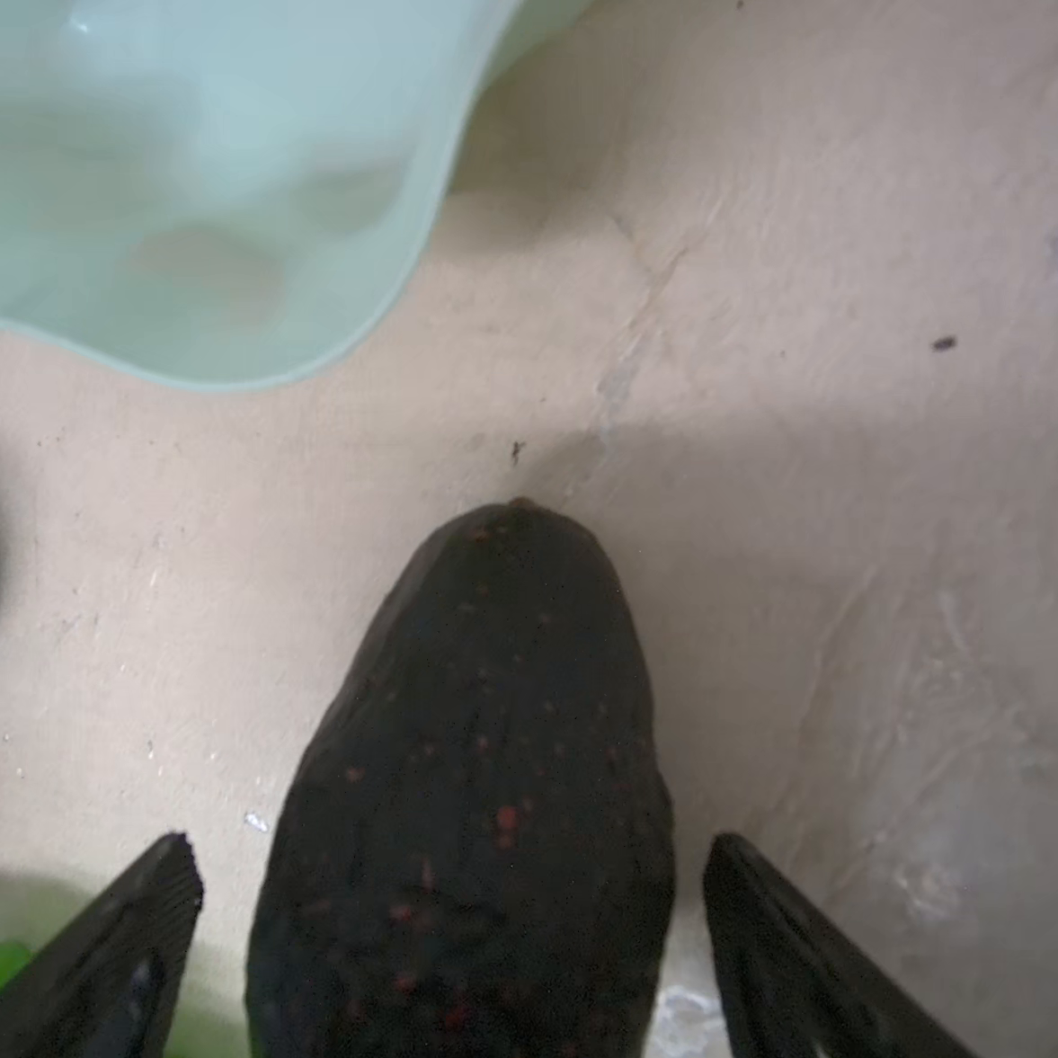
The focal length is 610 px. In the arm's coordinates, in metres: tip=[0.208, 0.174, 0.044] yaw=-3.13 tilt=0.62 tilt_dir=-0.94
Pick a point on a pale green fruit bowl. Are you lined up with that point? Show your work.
Pale green fruit bowl: at (139, 182)
Going straight down, the gripper lands at: (444, 879)
Error right in the image ≈ -0.078 m
Error up in the image ≈ 0.126 m
Image right, in the arm's axes = (cos(yaw), sin(yaw)) = (cos(-3.13), sin(-3.13)) = (-1.000, -0.012)
Image up, in the arm's axes = (-sin(yaw), cos(yaw)) = (0.012, -1.000)
Move = error right × image right + error up × image up = -0.078 × (-1.000, -0.012) + 0.126 × (0.012, -1.000) = (0.080, -0.125) m
Target = tip + move = (0.208, 0.174) + (0.080, -0.125) = (0.288, 0.049) m
Distance to move = √(0.080² + (-0.125)²) = 0.148 m
Lined up (within 0.02 m)? 0.148 ≥ 0.02, so no
